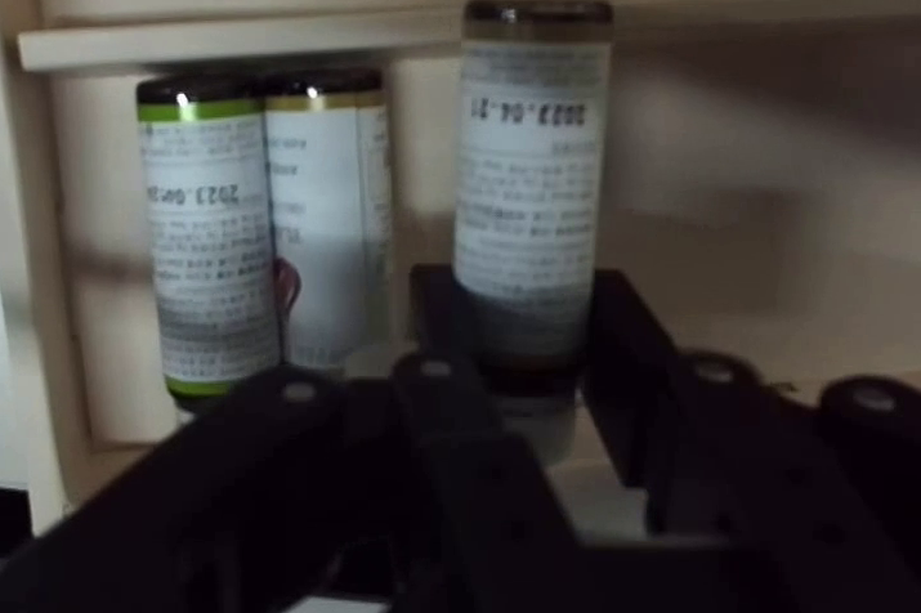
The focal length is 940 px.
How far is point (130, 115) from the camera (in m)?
0.188
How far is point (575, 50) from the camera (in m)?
0.146
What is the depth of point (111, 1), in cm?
18.6
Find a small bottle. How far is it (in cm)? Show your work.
Position in the image: (201, 107)
Edges: (152, 247), (269, 236)
Span in pixels = √((269 − 152)² + (247 − 236)²) = 118 px
True span ≈ 2.1 cm
Distance = focal length × true span ÷ span in pixels = 940 × 2.1 ÷ 118 = 16.7 cm
